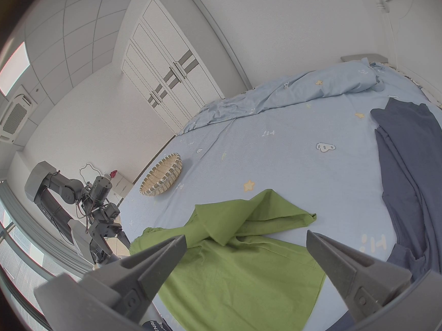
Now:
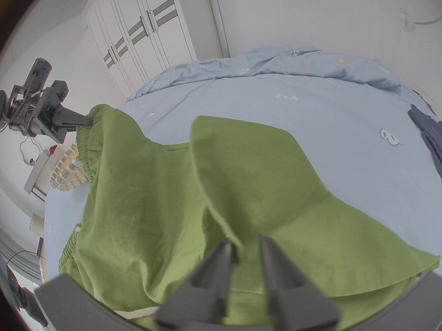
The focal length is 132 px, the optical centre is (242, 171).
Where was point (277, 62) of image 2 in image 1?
[272, 99]
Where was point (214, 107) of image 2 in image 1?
[232, 145]
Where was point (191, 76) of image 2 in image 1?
[220, 117]
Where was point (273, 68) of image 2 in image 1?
[269, 105]
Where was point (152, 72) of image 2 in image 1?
[192, 109]
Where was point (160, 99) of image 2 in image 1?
[203, 138]
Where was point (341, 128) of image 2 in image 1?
[290, 149]
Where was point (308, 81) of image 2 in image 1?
[290, 112]
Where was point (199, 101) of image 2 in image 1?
[225, 141]
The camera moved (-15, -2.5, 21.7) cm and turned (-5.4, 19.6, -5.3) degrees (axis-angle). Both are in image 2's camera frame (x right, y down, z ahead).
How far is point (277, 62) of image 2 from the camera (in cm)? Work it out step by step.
In image 1: (272, 99)
Lens distortion: too large to triangulate
Depth: about 39.0 cm
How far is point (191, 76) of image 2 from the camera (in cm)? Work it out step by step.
In image 1: (220, 117)
Lens distortion: too large to triangulate
Depth: about 52.5 cm
